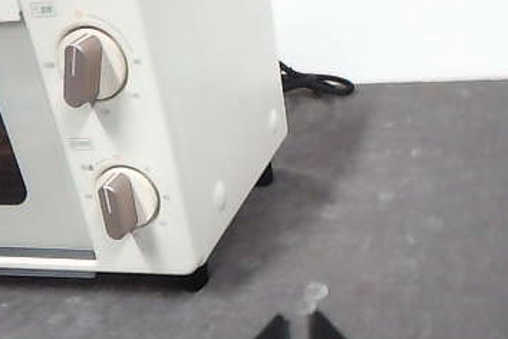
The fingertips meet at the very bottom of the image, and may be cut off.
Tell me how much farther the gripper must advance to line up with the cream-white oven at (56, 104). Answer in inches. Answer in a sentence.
Looking down the gripper's axis, the fingertips are behind the cream-white oven at (56, 104) by 8.8 in.
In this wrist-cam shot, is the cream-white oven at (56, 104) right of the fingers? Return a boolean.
false
